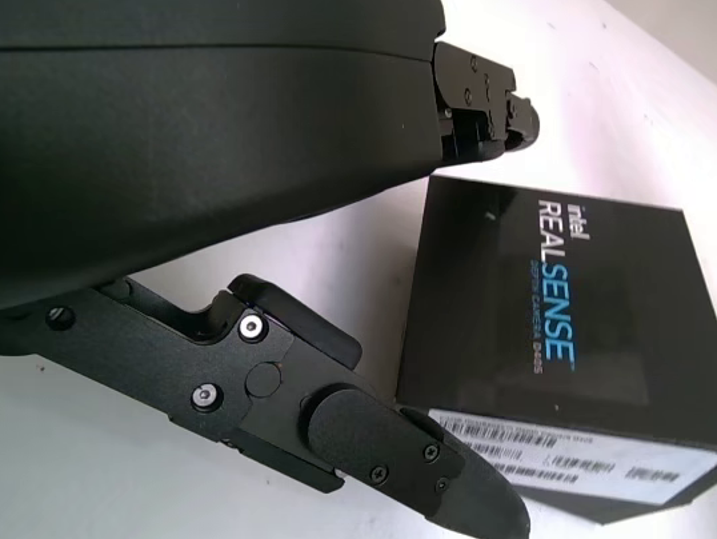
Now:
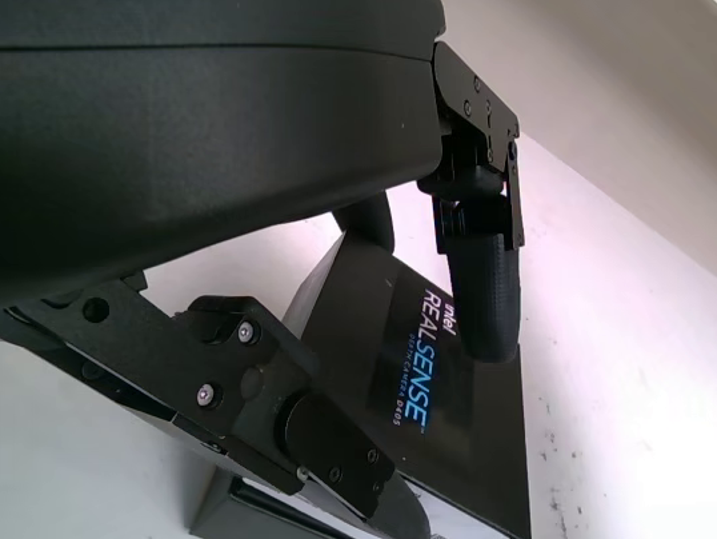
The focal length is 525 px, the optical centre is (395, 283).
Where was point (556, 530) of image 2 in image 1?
out of view
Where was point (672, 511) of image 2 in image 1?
out of view
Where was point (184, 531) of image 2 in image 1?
hidden
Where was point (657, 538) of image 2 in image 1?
out of view
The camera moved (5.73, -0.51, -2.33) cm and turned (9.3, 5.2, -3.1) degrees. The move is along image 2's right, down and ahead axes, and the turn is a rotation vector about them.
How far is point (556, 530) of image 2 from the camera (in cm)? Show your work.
Same point in image 1: out of view, so can't triangulate
Depth by eye: about 30.1 cm
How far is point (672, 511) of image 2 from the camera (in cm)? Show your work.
Same point in image 1: out of view, so can't triangulate
Depth by eye: about 38.2 cm
